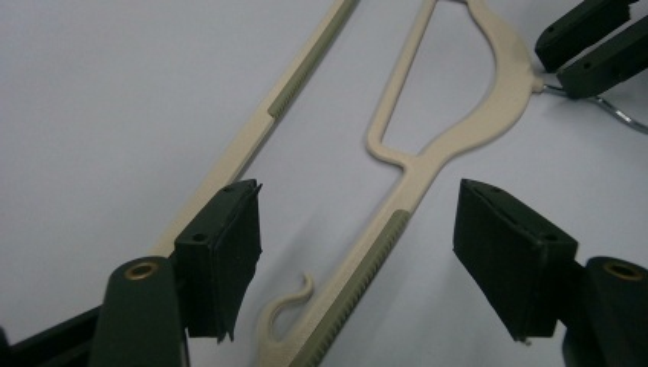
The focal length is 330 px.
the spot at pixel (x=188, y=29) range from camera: 0.21m
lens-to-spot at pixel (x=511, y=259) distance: 0.07m
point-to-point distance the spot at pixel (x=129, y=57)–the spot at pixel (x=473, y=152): 0.20m
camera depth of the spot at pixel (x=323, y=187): 0.15m
